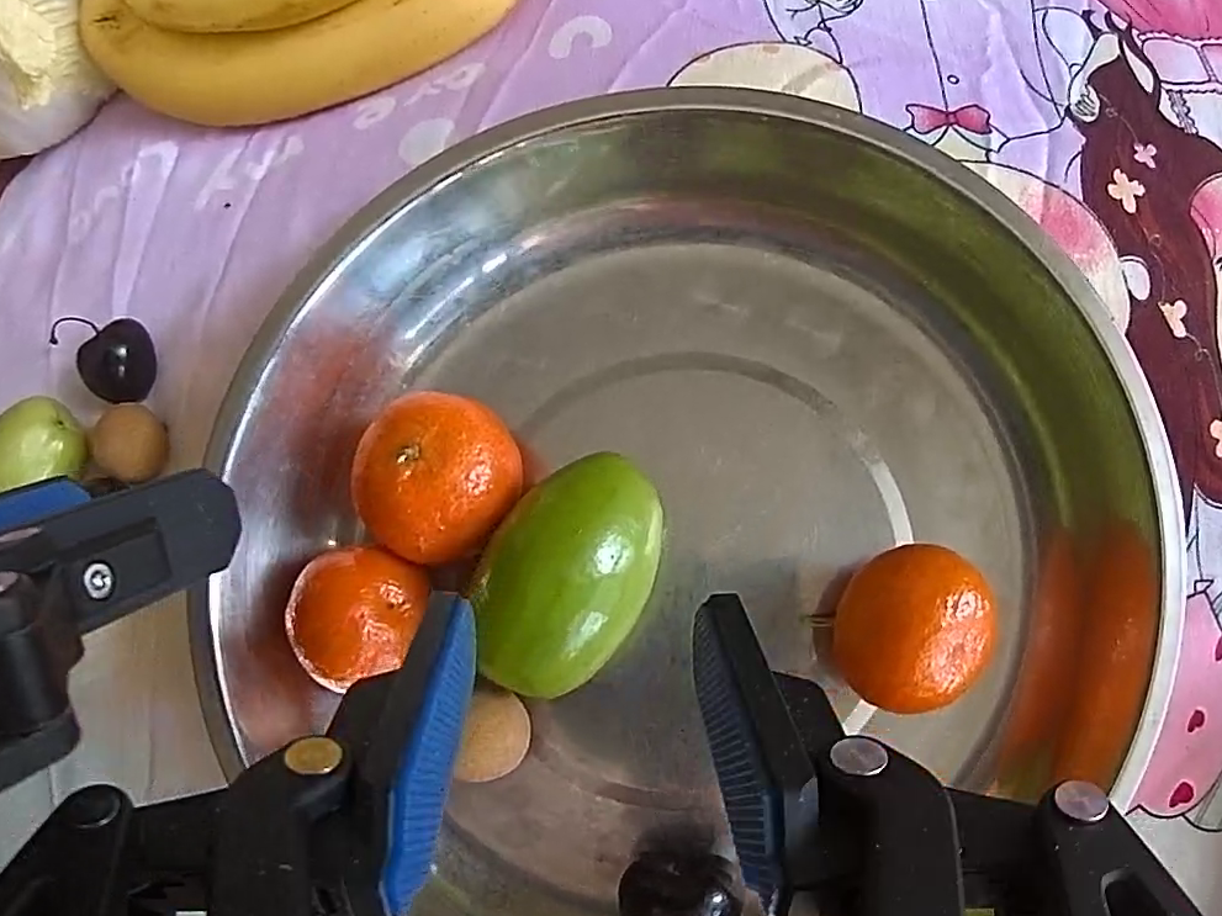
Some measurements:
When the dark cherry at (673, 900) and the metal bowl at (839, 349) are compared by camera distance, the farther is the metal bowl.
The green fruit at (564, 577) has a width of 3.6 cm.
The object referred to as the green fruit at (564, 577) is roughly 5.6 cm long.
